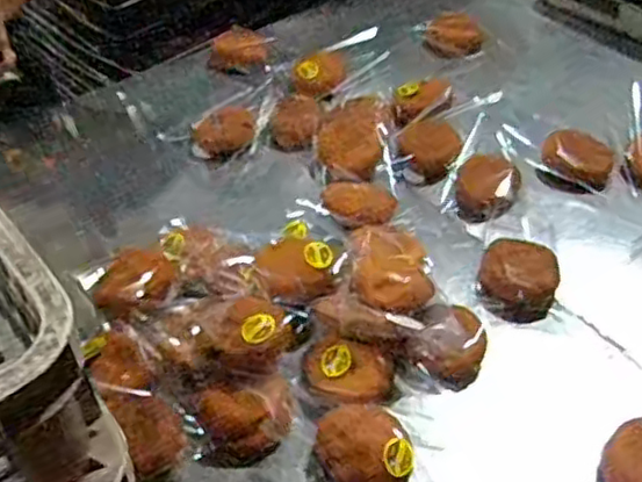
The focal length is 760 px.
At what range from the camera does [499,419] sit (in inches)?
31.60

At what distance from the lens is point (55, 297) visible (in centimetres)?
40.4

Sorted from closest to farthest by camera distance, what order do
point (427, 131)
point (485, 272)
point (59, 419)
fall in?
point (59, 419) < point (485, 272) < point (427, 131)

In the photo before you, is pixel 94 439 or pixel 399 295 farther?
pixel 399 295

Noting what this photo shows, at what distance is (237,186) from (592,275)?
1.650ft

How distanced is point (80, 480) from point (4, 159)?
70.3 cm

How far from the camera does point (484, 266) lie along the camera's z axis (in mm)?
914

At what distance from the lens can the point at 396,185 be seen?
1079 millimetres

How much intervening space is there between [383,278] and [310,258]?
86 mm

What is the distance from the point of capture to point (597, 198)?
1.02 metres

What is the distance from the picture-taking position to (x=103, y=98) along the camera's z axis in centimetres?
128.9

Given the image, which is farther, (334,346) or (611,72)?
(611,72)

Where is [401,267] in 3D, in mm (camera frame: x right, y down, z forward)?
(93, 31, 872)

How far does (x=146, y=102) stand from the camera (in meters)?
1.27

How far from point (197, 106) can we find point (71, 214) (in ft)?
0.98

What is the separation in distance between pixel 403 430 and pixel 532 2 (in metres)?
0.98

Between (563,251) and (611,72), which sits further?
(611,72)

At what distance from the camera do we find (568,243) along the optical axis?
100.3cm

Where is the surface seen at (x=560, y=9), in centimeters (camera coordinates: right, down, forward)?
(45.1, -43.4, 143.2)

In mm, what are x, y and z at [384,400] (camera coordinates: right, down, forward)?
(69, 172, 811)

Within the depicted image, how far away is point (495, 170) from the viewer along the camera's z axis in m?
1.05

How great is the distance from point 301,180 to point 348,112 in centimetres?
13.5

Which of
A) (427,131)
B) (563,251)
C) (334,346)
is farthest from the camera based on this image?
(427,131)
